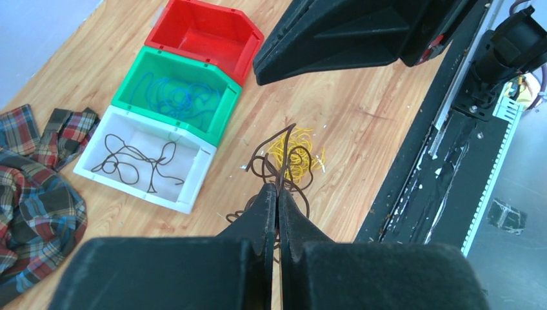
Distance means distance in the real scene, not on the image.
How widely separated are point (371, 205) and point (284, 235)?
0.426 meters

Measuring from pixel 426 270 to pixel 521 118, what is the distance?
65.1 cm

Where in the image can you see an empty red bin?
(248, 55)

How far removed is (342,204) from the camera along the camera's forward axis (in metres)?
0.478

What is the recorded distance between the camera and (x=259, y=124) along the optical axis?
52.1 cm

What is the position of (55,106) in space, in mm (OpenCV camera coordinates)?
(-440, -102, 542)

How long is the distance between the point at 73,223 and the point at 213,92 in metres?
0.327

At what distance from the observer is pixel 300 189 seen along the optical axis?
0.486 m

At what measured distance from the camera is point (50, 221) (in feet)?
1.483

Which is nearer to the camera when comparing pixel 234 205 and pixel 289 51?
pixel 289 51

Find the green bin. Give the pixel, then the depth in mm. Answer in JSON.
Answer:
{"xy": [222, 119], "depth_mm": 488}

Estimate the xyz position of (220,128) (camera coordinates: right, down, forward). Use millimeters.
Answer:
(-100, -51, 487)

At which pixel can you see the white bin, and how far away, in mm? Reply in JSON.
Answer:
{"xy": [197, 175], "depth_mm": 457}

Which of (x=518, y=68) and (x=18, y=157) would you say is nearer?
(x=518, y=68)

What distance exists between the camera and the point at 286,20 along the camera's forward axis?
5.20 inches

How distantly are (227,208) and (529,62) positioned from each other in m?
0.537

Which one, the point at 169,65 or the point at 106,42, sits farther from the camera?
the point at 106,42

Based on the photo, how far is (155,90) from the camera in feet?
1.728

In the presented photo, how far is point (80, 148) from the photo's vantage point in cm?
50.9

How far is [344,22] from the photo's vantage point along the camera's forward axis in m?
0.135
